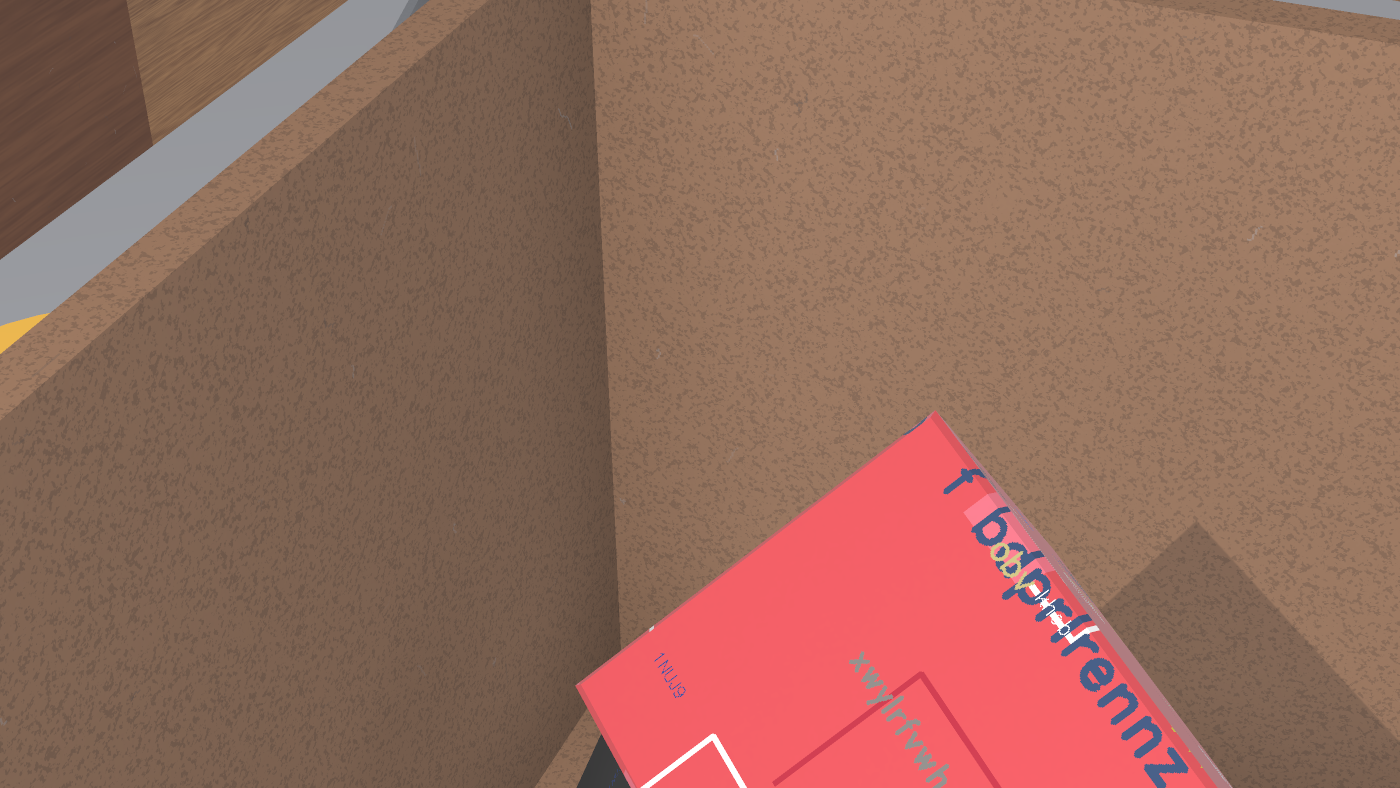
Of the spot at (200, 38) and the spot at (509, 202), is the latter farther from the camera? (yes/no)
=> no
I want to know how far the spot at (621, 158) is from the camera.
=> I'd say 382mm.
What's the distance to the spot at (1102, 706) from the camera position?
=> Its depth is about 191mm.
